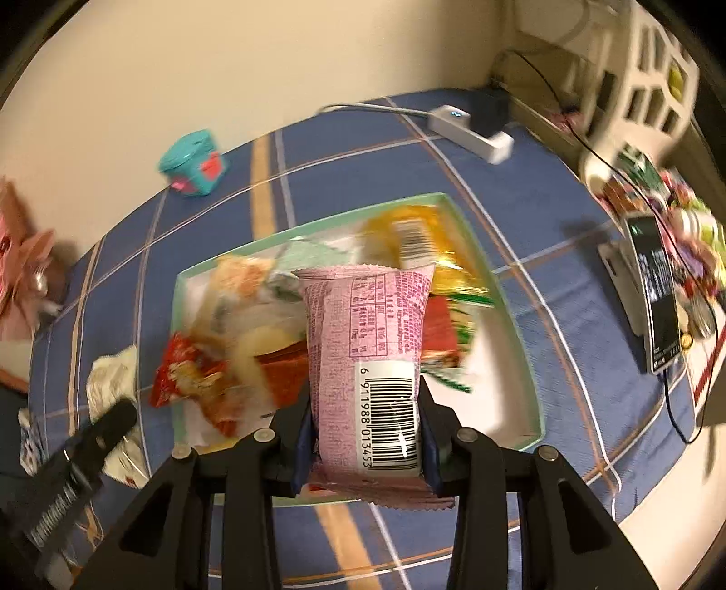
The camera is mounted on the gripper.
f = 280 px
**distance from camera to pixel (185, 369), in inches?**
7.4

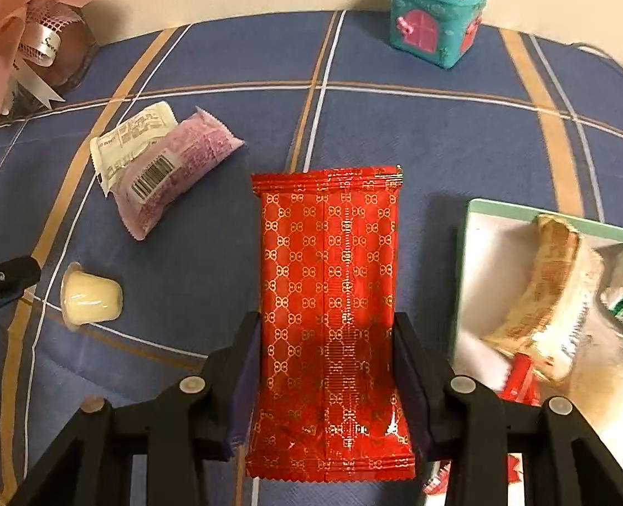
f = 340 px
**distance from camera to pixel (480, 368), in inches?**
6.6

